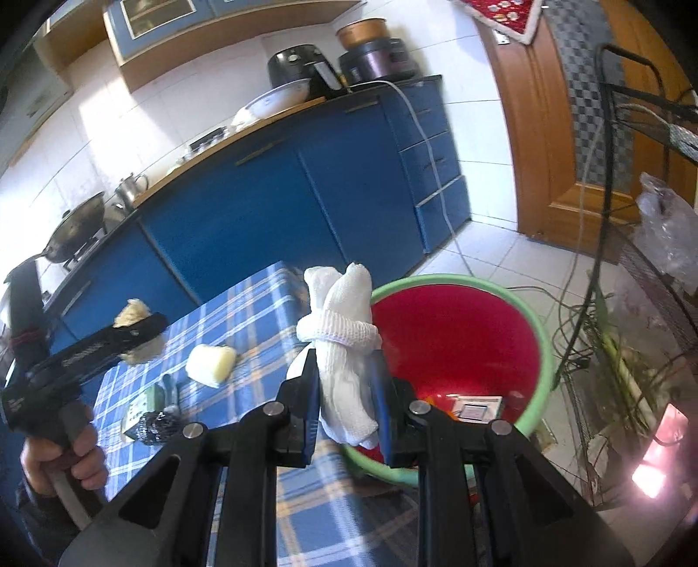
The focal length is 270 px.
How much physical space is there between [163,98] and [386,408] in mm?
1321

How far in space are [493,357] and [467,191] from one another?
3.767 feet

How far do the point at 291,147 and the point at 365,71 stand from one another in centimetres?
53.4

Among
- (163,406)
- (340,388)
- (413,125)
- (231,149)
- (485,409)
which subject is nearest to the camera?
(340,388)

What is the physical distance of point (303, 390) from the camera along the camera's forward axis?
88 mm

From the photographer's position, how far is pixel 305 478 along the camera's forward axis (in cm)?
16.9

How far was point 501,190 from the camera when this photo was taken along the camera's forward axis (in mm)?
1058

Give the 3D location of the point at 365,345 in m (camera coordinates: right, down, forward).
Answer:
(0.008, 0.024, 0.110)

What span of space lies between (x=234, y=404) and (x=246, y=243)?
1.763 feet

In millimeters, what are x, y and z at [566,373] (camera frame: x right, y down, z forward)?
(569, 219, 492)

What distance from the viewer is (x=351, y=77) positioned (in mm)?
862

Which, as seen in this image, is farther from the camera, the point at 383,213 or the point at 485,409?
the point at 383,213

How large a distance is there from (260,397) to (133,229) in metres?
0.58

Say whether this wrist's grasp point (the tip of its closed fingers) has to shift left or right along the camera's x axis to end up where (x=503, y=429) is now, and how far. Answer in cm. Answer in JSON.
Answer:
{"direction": "right", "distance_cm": 4.4}

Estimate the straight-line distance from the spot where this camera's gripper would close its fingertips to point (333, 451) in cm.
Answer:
10.7

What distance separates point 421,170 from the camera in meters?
0.99

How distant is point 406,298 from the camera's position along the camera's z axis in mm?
343

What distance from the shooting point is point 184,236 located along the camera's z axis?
1.939 ft

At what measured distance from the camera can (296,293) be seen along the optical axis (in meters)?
0.40

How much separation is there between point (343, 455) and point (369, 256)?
0.84 meters

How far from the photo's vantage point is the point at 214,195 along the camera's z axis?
602 millimetres

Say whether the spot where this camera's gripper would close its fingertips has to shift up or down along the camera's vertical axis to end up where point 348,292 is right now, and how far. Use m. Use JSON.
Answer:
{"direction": "up", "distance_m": 0.035}

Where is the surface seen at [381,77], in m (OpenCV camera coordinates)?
(0.140, -0.826, 0.800)

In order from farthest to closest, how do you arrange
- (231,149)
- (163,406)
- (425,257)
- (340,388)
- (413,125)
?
(425,257), (413,125), (231,149), (163,406), (340,388)

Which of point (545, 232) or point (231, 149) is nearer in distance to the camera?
point (231, 149)

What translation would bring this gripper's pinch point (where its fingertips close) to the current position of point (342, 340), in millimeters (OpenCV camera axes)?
(-3, -16, -23)

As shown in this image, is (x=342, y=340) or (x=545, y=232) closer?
(x=342, y=340)
